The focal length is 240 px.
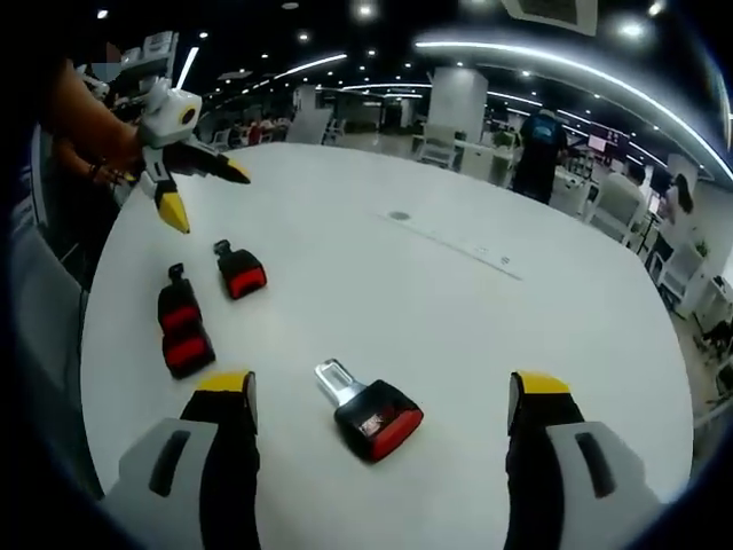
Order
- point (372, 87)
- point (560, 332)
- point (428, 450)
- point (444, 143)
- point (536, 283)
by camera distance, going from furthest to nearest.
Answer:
point (372, 87), point (444, 143), point (536, 283), point (560, 332), point (428, 450)

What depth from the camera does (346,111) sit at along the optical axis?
5.028 metres

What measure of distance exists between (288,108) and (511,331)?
6451 millimetres

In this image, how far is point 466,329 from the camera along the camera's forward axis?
24.4cm

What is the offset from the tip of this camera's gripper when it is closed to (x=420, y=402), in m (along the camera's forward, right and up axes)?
(0.048, 0.034, -0.047)

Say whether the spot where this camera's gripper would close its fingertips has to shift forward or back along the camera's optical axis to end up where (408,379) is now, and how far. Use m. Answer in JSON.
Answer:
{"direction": "forward", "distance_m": 0.067}

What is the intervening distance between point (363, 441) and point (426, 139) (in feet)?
9.739

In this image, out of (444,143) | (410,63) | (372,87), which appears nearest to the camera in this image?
(444,143)

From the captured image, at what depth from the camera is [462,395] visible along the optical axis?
0.584ft

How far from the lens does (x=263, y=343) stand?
8.31 inches

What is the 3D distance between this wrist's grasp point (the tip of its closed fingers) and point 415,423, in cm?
5.2

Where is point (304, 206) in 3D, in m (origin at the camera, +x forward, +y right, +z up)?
(0.506, -0.155, 0.138)

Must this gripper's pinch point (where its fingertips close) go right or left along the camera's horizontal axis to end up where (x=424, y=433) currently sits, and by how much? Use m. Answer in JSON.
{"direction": "right", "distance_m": 0.034}

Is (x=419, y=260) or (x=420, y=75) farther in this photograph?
(x=420, y=75)

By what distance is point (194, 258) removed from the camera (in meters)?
0.318

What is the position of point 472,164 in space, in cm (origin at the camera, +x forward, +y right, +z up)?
(247.9, 114.7, 123.1)

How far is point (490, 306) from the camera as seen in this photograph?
10.85 inches

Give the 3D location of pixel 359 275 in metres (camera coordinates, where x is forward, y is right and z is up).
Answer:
(0.313, -0.020, -0.008)

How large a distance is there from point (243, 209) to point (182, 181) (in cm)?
72.2

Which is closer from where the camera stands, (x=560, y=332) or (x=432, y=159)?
(x=560, y=332)

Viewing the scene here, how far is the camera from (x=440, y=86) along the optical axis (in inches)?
145.90

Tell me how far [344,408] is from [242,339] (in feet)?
0.434

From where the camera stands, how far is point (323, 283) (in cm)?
29.4

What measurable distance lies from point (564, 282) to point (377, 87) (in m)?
6.185

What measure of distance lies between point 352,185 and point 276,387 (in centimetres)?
59.1

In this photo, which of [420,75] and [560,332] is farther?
[420,75]

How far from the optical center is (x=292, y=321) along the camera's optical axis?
0.782 ft
